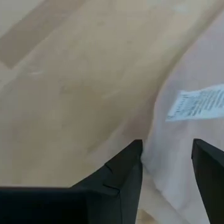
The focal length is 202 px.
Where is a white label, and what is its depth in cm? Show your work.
Pixel: (206, 103)
Endpoints: (204, 88), (209, 119)
Span in the image = sqrt((209 - 204)**2 + (119 - 88)**2) = 31 px
Actual span ~ 2.1 cm
Depth = focal length * actual span / span in the image = 202 * 2.1 / 31 = 13.7 cm
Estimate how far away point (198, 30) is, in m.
0.134
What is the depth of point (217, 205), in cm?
7.4
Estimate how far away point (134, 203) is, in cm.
8.0
